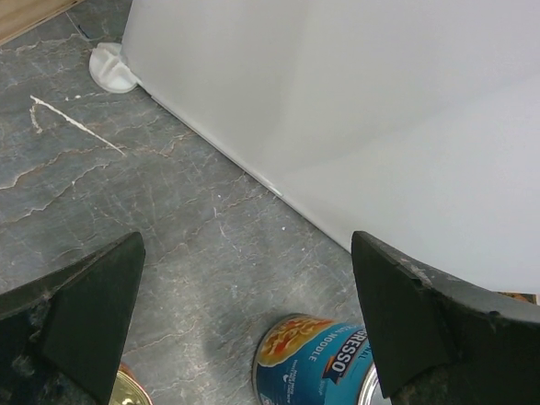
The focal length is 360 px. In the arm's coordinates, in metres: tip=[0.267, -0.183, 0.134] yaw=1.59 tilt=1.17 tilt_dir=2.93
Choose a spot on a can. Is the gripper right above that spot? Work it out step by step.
Can: at (314, 368)
Going straight down, the gripper lands at: (167, 257)
Gap right in the picture: about 0.073 m
Gap up in the picture: about -0.069 m
Picture right, in the arm's axes = (cos(yaw), sin(yaw)) = (cos(1.59), sin(1.59)) = (-0.019, 1.000)
Picture up, in the arm's axes = (-sin(yaw), cos(yaw)) = (-1.000, -0.019)
Move = gap right * picture right + gap up * picture up = 0.073 * (-0.019, 1.000) + (-0.069) * (-1.000, -0.019) = (0.068, 0.074) m
Goal = tip + move = (0.267, -0.183) + (0.068, 0.074) = (0.335, -0.109) m
Distance to move = sqrt(0.068^2 + 0.074^2) = 0.100 m
Lined up (within 0.02 m)? 0.100 >= 0.02, so no
